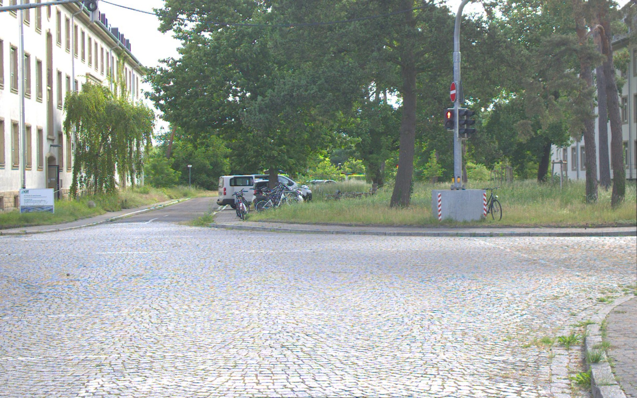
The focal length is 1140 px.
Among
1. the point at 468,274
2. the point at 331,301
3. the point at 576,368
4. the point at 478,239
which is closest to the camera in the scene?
the point at 576,368

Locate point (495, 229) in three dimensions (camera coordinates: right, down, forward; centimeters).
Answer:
(494, 95, 3136)

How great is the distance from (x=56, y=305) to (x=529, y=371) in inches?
262

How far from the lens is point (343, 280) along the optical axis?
54.3 ft

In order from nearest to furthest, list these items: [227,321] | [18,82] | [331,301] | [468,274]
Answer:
[227,321]
[331,301]
[468,274]
[18,82]

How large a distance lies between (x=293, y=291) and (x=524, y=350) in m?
5.22

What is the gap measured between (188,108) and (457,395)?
44908 mm

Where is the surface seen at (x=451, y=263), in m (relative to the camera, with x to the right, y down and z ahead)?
(2.37, 1.19, 20.01)

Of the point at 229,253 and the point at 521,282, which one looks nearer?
the point at 521,282

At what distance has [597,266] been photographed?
65.1 feet

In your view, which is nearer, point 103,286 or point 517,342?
point 517,342

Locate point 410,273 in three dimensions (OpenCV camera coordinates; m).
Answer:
(1.50, 1.24, 18.06)

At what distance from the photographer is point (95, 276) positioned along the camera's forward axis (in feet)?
58.5

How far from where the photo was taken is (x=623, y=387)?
7922mm

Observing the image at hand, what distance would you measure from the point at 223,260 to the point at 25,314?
8036 mm

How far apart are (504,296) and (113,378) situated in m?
7.15

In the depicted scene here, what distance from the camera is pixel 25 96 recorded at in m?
52.4

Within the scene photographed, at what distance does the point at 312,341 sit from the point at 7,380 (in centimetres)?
297

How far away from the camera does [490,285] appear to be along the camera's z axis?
1606 centimetres

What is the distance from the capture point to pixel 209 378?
862 cm

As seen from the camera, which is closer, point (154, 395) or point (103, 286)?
point (154, 395)

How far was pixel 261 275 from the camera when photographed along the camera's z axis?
694 inches

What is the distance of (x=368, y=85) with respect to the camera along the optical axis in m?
38.1
